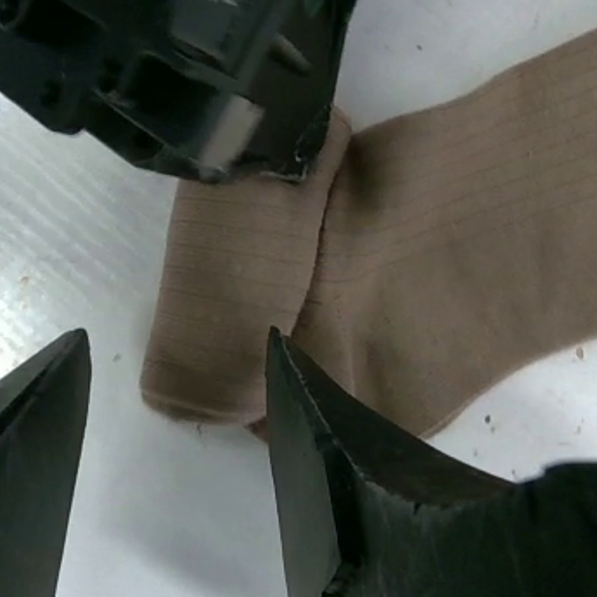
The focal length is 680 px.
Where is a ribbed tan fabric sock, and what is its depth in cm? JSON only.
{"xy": [533, 217], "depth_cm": 18.8}
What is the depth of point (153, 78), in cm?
7.7
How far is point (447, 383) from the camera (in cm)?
18.7
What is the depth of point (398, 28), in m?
0.189
